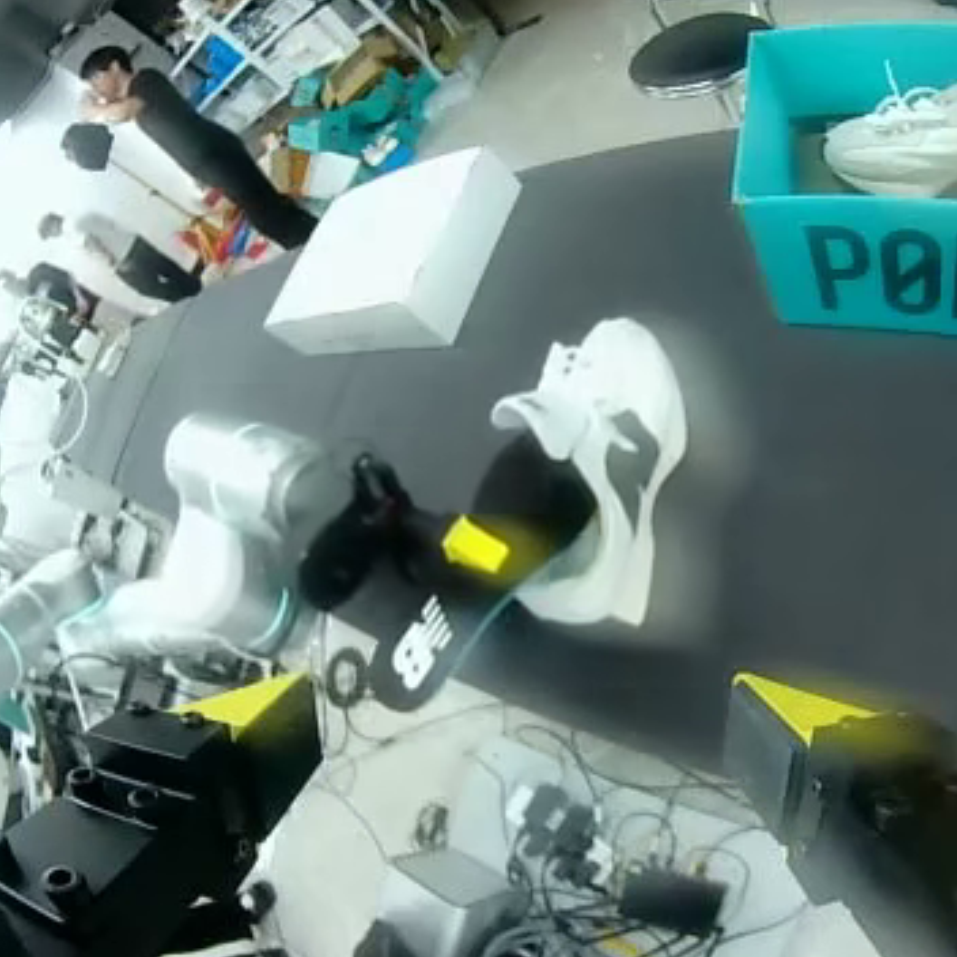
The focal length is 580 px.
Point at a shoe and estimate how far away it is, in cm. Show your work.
Pixel: (607, 414)
Edges: (579, 346), (616, 618)
Apparent size = √((616 − 579)² + (618 − 346)²) = 275 px
Real size ≈ 23.6 cm
Distance from the camera = focal length × real size / apparent size = 580 × 23.6 / 275 = 49.8 cm
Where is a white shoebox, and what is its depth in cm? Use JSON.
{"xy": [390, 267], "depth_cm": 70.2}
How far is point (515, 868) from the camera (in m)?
1.036
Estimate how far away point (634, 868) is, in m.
0.927
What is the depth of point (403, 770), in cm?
143.2
